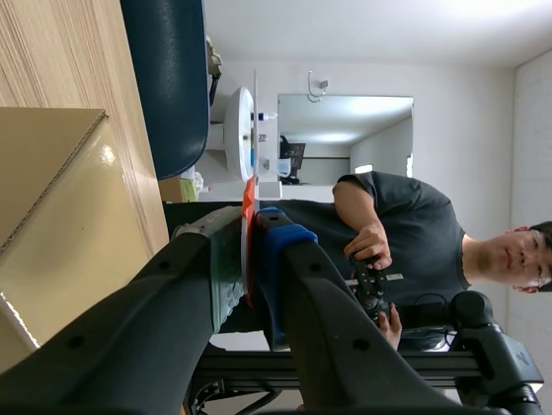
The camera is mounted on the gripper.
Query: Straight-line distance, the surface at 279,120 to the surface at 270,93?
A. 0.11m
B. 0.90m
C. 0.23m
D. 0.45m
Result: C. 0.23m
Query: Which of these two is further from the camera: the surface at 417,270, the surface at 279,120?
A. the surface at 279,120
B. the surface at 417,270
Result: A. the surface at 279,120
Query: Depth-wise, which is further back, the surface at 55,226 or the surface at 540,140?
A. the surface at 55,226
B. the surface at 540,140
Result: B. the surface at 540,140
Query: The surface at 270,93 — depth?
A. 2.74m
B. 0.66m
C. 1.35m
Result: A. 2.74m
Query: Along the viewing direction, how far away is the surface at 363,116?
A. 1.42m
B. 2.85m
C. 5.73m
Result: B. 2.85m
Query: The surface at 452,116 — depth?
A. 4.49m
B. 2.65m
Result: B. 2.65m
